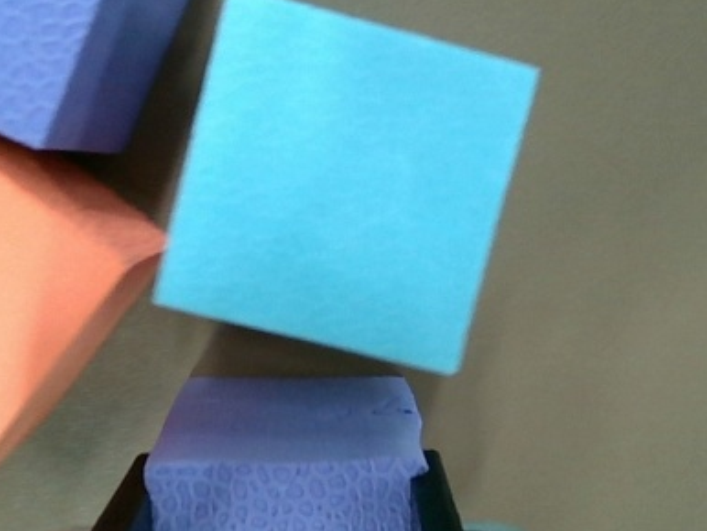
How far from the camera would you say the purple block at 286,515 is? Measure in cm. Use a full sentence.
The z-distance from the camera to the purple block at 286,515 is 13.5 cm.
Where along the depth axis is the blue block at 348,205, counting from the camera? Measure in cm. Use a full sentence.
Relative to the camera, the blue block at 348,205 sits at a depth of 13.0 cm.
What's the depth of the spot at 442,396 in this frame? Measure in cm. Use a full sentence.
The spot at 442,396 lies at roughly 19.8 cm from the camera.
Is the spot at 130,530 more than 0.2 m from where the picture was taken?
no
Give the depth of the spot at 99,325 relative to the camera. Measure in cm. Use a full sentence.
The spot at 99,325 lies at roughly 15.3 cm from the camera.
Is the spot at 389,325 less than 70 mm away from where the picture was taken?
no
